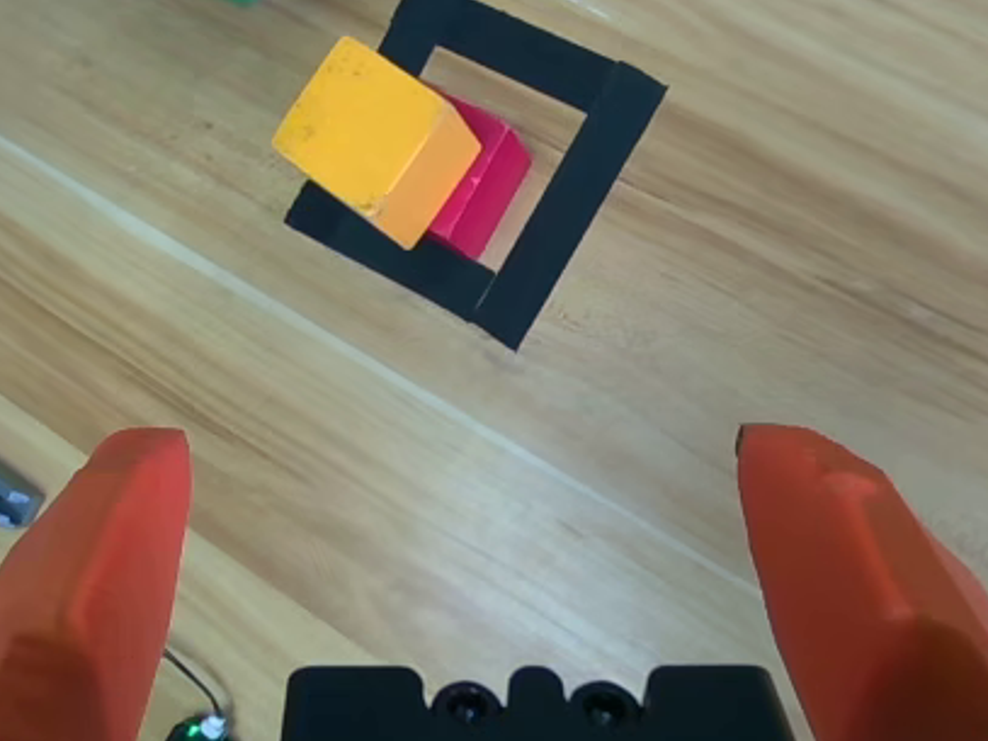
<question>How wide does the hand have to open to take the yellow cube at pixel (375, 139)?</question>
<answer>5.2 cm</answer>
<question>Depth to the yellow cube at pixel (375, 139), please.</question>
<answer>The yellow cube at pixel (375, 139) sits about 26.1 cm away.</answer>
